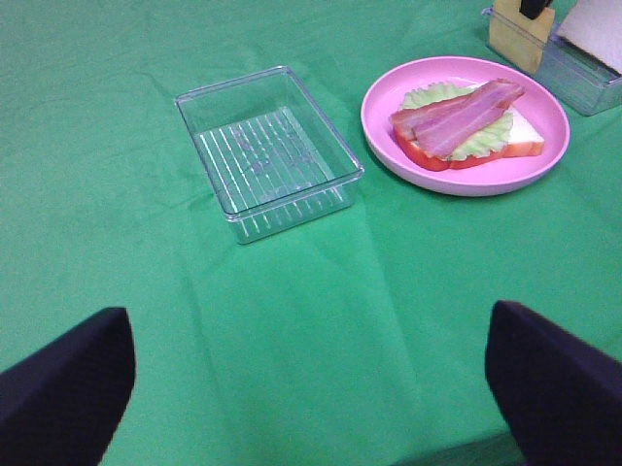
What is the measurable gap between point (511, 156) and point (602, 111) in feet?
0.482

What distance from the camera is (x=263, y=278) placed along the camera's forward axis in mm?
418

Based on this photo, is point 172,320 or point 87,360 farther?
point 172,320

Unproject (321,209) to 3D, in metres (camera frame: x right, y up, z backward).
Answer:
(0.011, 0.002, -0.451)

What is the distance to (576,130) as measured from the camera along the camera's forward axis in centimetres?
52.7

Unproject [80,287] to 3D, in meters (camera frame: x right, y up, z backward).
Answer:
(-0.198, -0.066, -0.419)

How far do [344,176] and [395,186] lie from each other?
0.077 meters

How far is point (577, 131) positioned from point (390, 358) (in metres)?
0.344

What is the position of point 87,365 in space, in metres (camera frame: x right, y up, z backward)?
(-0.044, -0.031, -0.097)

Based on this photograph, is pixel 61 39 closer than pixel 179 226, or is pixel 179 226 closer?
pixel 179 226

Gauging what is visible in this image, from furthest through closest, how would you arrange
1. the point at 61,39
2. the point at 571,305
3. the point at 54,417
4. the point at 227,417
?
the point at 61,39 > the point at 571,305 > the point at 227,417 > the point at 54,417

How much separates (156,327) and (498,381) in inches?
12.90

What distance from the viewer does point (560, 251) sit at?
0.426 m

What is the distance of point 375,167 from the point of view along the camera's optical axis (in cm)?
50.2

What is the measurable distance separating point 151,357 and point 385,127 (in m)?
0.330

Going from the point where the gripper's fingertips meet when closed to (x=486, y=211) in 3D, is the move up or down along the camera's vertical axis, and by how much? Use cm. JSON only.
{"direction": "up", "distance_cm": 3.2}

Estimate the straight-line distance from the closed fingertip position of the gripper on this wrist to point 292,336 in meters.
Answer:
0.271

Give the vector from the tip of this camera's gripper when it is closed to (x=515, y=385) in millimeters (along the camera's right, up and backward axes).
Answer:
(46, -7, 13)

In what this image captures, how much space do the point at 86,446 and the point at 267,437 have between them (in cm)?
26.2

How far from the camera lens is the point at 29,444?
0.255 ft

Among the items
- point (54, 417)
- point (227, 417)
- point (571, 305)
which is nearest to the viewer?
point (54, 417)

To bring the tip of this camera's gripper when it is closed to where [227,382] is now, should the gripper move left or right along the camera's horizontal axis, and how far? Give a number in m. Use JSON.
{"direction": "left", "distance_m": 0.061}

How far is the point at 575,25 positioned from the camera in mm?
616

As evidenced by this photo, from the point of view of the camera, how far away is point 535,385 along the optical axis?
0.326 feet

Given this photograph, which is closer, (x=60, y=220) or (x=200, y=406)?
(x=200, y=406)

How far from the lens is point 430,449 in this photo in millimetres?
326

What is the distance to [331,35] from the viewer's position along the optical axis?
0.672 metres
